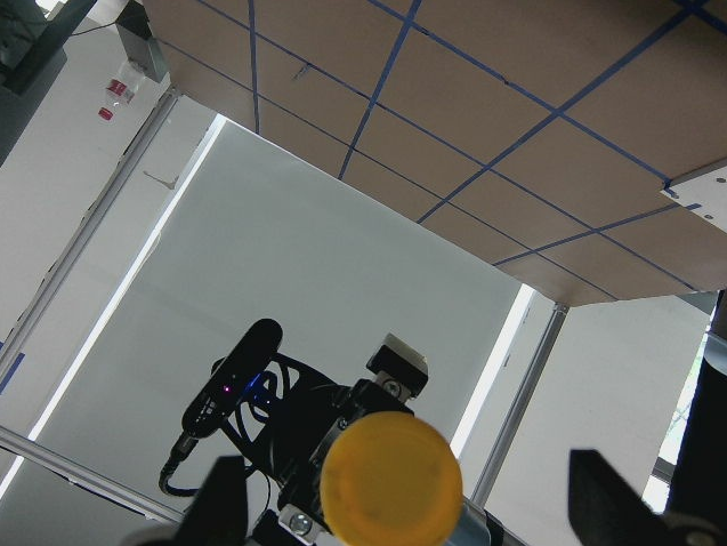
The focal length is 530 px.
the surface at column 605, row 398 depth estimate: 2.55 metres
camera-nearest of the surface at column 50, row 66 and the surface at column 408, row 422: The surface at column 408, row 422
the surface at column 154, row 370 camera distance: 2.25 metres
depth to the surface at column 471, row 234: 1.33 metres
